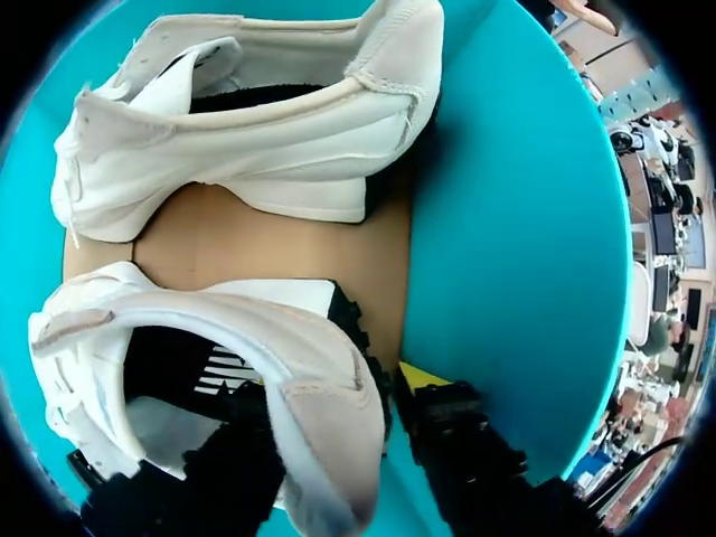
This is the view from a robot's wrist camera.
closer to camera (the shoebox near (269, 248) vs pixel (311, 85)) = pixel (311, 85)
